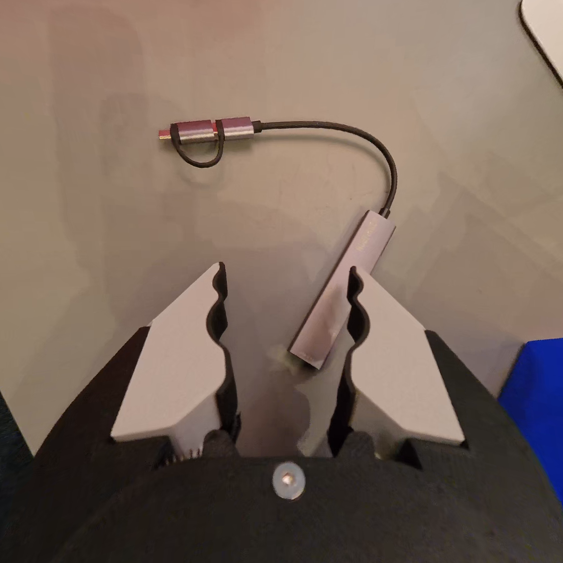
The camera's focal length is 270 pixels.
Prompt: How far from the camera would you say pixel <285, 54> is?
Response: Pixel <285, 54> sits about 20.2cm away.

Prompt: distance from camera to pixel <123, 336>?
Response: Maybe 15.0cm.

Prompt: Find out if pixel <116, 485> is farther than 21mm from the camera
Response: yes

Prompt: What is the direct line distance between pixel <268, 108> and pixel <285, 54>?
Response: About 4.6cm apart.

